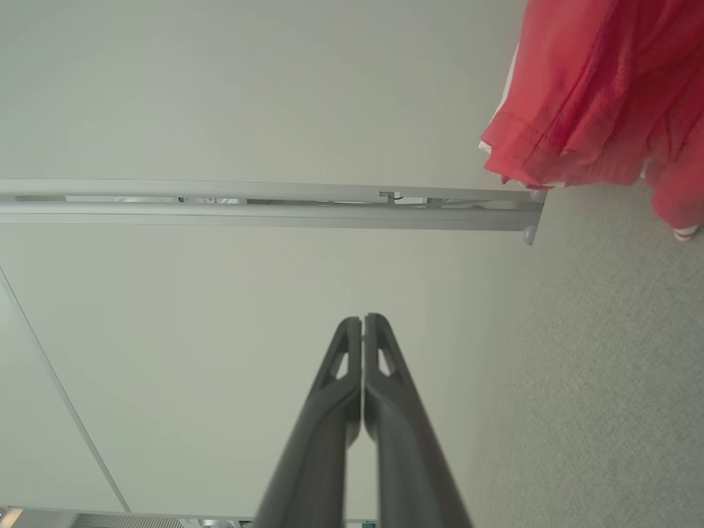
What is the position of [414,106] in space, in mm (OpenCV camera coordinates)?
(96, -241, 610)

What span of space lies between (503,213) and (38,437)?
49.78 inches

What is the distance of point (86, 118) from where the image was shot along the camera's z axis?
2.121ft

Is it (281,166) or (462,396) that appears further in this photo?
(462,396)

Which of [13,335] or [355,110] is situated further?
[13,335]

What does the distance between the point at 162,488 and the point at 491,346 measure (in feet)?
3.255

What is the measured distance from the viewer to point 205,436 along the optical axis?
0.954 m

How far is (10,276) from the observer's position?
2.580ft

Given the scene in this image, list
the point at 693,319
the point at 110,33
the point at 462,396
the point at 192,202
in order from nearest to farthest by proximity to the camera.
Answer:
the point at 693,319 → the point at 110,33 → the point at 192,202 → the point at 462,396

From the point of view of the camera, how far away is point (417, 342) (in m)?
0.784

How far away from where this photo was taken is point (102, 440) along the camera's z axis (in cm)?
98.9

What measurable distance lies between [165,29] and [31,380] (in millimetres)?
849

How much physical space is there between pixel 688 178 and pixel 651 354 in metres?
0.092

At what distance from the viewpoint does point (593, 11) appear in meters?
0.156

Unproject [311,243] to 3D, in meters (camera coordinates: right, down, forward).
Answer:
(-0.075, -0.037, 0.723)

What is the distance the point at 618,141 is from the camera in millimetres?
183

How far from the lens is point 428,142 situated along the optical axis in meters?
0.629

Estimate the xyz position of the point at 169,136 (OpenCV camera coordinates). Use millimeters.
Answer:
(-299, -208, 656)

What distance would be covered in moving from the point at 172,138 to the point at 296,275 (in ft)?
1.018

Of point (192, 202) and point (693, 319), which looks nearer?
point (693, 319)

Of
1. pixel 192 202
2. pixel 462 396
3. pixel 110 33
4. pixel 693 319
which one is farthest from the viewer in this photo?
pixel 462 396

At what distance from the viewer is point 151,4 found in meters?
0.573

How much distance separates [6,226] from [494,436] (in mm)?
915
